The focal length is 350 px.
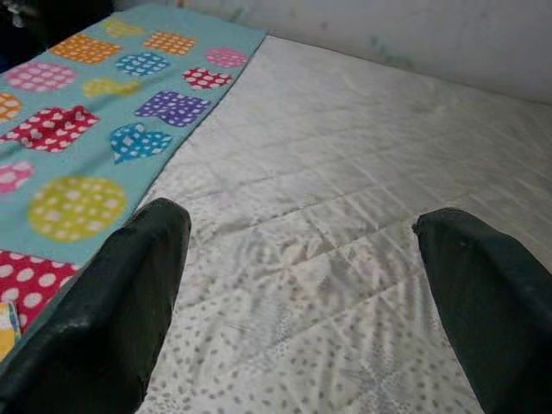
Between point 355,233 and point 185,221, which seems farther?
point 355,233

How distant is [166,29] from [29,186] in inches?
29.26

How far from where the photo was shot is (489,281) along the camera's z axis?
2.72 inches

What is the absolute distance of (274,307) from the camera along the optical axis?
47.7 centimetres

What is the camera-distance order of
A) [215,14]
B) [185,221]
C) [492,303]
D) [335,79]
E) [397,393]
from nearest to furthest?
[492,303], [185,221], [397,393], [335,79], [215,14]

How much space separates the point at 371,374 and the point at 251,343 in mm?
151

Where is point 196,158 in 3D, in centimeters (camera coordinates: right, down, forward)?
(-15.6, -9.0, 67.8)

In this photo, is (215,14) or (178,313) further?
(215,14)

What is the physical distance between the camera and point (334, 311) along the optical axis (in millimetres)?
486

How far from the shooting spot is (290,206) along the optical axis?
62.6cm

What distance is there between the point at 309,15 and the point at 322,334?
111.4 centimetres

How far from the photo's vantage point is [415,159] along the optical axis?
0.809m

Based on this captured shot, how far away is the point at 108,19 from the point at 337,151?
2.729ft

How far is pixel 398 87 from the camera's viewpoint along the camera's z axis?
1.102 meters

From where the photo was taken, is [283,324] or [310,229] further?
[310,229]

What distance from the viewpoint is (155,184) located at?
608 millimetres

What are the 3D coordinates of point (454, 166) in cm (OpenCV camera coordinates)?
(41.1, -8.8, 81.7)

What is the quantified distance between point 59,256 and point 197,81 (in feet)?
1.901

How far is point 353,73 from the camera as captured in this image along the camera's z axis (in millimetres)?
1113

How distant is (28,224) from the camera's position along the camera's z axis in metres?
0.502

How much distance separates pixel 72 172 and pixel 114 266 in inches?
24.28

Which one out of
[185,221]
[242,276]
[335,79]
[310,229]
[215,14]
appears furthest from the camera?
[215,14]

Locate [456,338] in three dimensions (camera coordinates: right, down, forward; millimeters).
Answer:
(42, 31, 83)
